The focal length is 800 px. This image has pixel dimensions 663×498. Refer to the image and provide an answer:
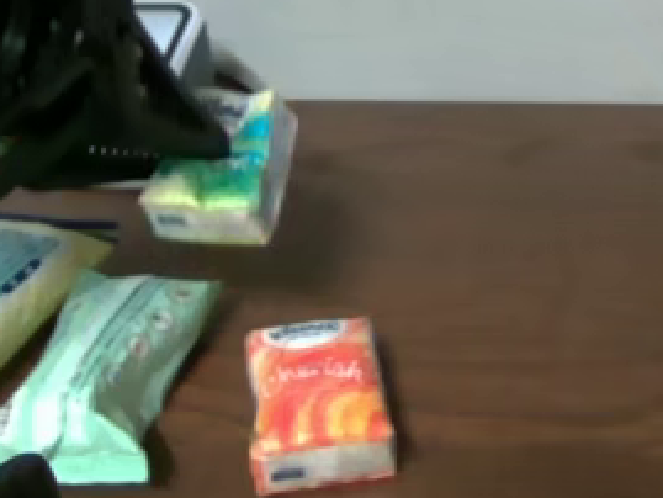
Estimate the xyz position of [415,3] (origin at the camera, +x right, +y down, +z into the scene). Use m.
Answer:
(0.061, -0.177, 0.570)

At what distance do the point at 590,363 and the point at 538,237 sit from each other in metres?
0.106

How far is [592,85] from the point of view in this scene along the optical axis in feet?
1.882

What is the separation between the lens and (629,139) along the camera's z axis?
527 mm

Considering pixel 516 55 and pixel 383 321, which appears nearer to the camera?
pixel 383 321

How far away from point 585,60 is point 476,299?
0.262 metres

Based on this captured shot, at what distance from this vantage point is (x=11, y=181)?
0.997 feet

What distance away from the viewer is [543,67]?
57.5 centimetres

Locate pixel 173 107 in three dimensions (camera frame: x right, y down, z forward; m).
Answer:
(-0.062, -0.057, 0.334)

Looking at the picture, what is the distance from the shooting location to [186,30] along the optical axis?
533 mm

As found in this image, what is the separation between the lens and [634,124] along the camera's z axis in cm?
54.5

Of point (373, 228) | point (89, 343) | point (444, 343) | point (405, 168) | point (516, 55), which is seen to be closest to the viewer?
point (89, 343)

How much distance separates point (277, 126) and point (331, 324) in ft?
0.306

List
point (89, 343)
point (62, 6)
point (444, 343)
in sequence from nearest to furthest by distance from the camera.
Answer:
point (62, 6)
point (89, 343)
point (444, 343)

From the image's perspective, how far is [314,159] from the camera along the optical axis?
1.781ft

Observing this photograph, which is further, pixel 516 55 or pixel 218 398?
pixel 516 55

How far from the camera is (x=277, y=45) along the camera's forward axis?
2.000 ft

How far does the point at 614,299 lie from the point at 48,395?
0.838ft

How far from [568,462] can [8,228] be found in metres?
0.292

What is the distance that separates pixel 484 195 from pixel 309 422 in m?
0.230

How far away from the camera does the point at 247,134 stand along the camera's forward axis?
358 mm

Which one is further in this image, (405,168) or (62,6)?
(405,168)

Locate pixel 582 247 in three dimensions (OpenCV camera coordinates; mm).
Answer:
(138, -1, 424)
